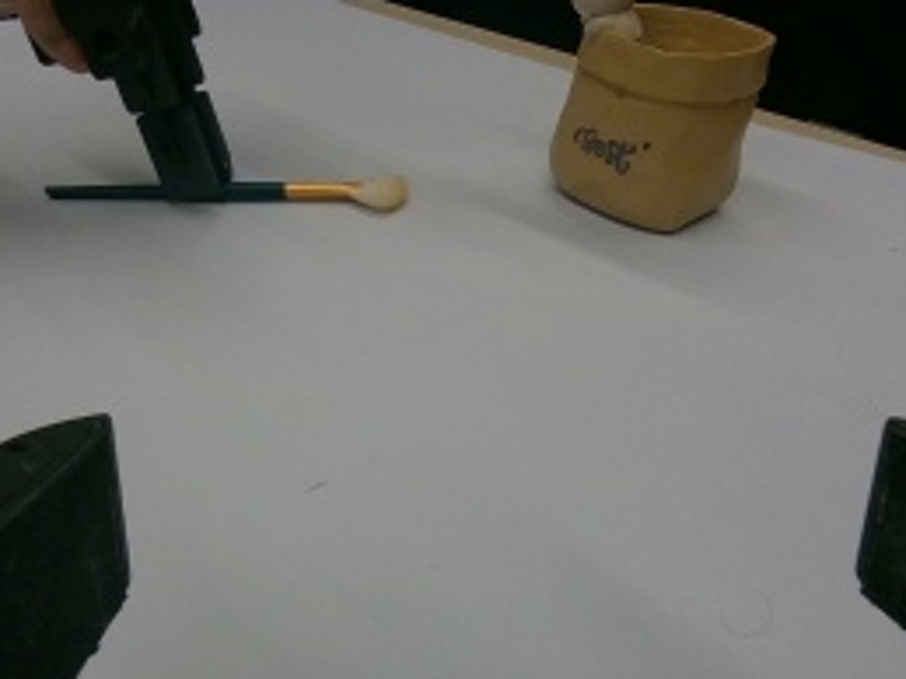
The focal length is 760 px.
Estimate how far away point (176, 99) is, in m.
0.313
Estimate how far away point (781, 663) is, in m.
0.176
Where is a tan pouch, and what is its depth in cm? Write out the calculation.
Position in the image: (659, 103)
Endpoints: (570, 89), (739, 137)
Apparent span = sqrt((739 - 570)^2 + (137 - 89)^2) = 176 px
Actual span ≈ 7.4 cm
Distance from the camera = focal length * actual span / apparent span = 760 * 7.4 / 176 = 32.0 cm
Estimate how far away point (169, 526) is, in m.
0.200
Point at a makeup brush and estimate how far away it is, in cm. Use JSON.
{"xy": [383, 194], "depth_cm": 34.4}
